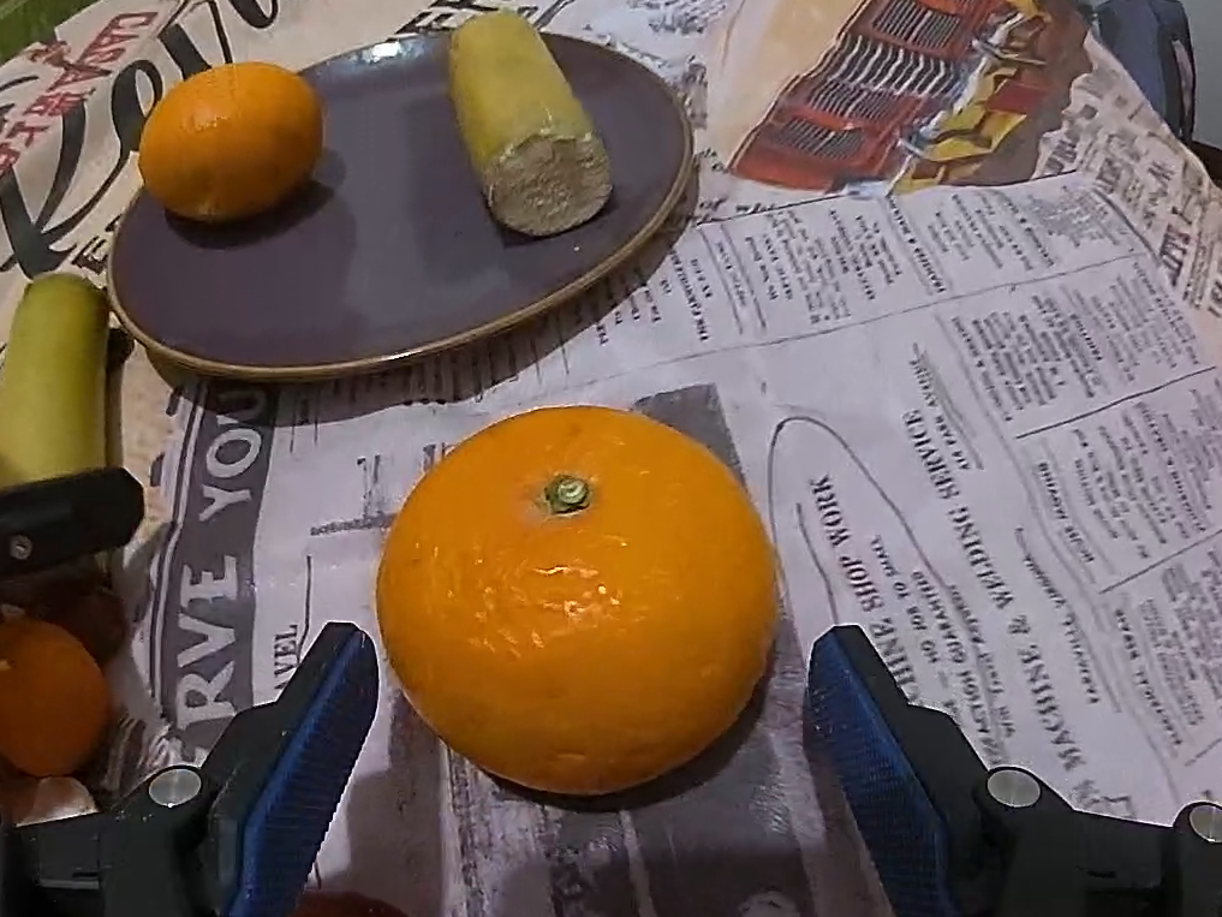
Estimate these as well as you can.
The orange at (580, 572) has a width of 61 millimetres.
The dark round plate at (386, 263) has a depth from the camera of 205 millimetres.
